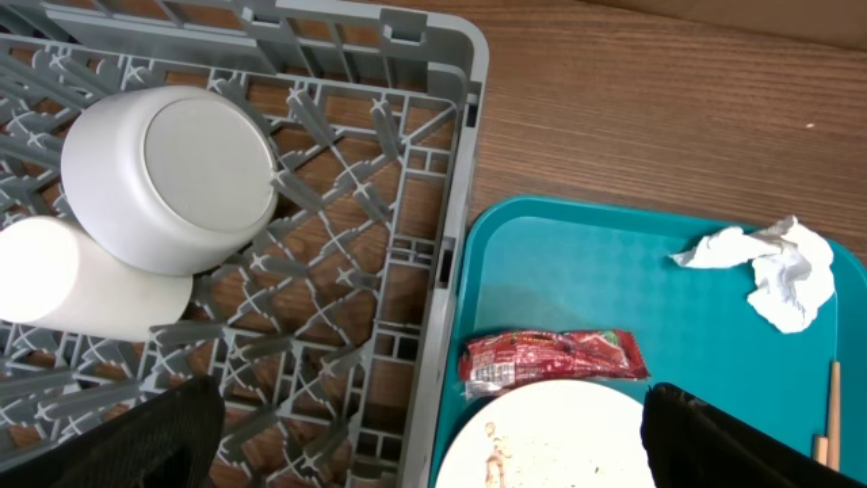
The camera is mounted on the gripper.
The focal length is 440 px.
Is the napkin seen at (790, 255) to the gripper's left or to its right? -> Right
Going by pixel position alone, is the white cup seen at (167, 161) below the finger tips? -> No
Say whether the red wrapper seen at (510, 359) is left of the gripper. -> No
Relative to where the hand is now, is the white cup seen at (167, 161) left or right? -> Left
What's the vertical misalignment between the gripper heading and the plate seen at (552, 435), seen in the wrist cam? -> 19.0 cm down
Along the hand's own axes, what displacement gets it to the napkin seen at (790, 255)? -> 26.1 cm right; 7.6 cm down; 21.4 cm forward
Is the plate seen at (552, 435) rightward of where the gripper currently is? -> Yes
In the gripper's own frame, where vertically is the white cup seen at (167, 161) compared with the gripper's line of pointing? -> 0.8 cm up
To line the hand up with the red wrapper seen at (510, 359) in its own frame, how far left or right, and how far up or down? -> 5.4 cm right; 14.0 cm down
